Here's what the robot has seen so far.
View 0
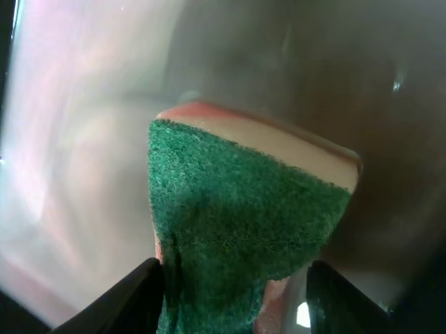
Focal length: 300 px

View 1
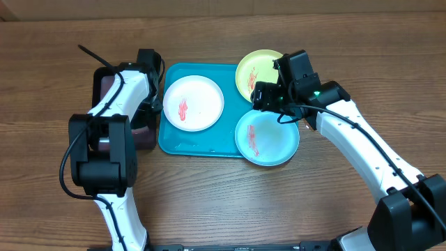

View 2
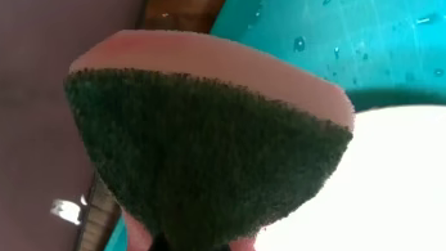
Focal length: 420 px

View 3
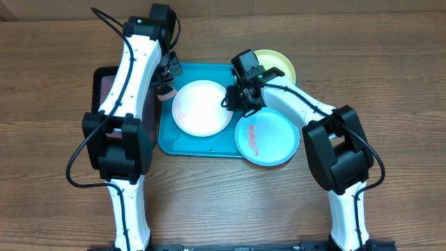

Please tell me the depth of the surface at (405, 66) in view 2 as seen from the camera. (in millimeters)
182

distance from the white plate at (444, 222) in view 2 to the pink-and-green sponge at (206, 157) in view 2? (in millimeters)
165

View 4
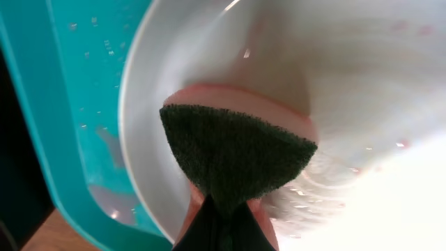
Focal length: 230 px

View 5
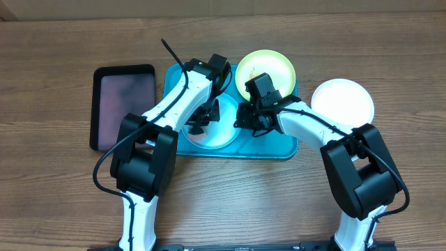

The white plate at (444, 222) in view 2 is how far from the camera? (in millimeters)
198

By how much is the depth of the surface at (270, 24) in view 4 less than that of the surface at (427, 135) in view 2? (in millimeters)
100

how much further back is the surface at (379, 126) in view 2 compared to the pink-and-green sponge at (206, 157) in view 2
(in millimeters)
108

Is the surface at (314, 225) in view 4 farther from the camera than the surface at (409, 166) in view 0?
Yep.

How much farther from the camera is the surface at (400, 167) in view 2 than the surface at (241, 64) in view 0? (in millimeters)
93

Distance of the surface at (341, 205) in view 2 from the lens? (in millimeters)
193

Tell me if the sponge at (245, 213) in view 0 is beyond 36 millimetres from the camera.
Yep.

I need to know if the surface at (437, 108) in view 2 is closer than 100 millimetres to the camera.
Nope.

